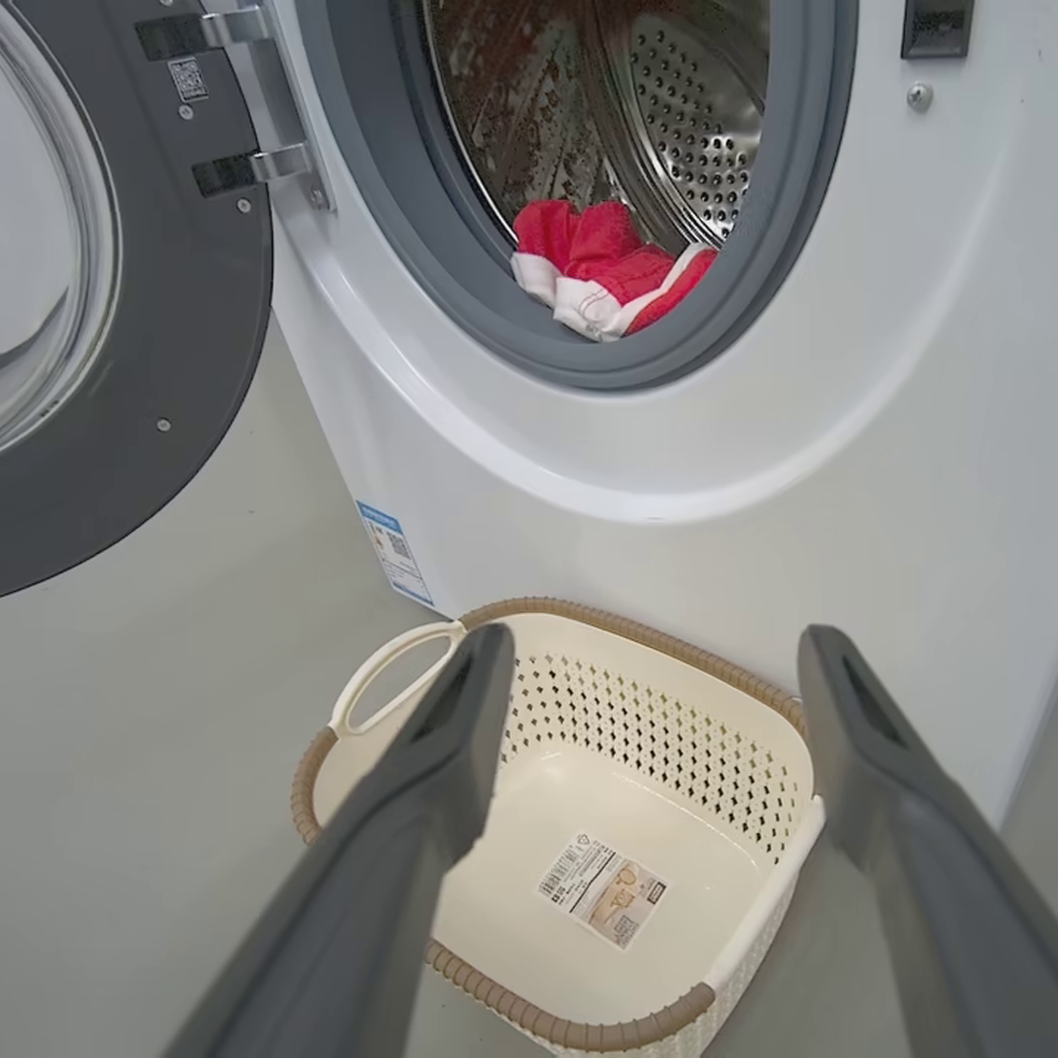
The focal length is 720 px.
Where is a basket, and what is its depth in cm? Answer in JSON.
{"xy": [623, 883], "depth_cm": 47.4}
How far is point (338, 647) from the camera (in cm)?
72.5
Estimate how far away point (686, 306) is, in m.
0.35
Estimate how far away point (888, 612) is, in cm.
35.7
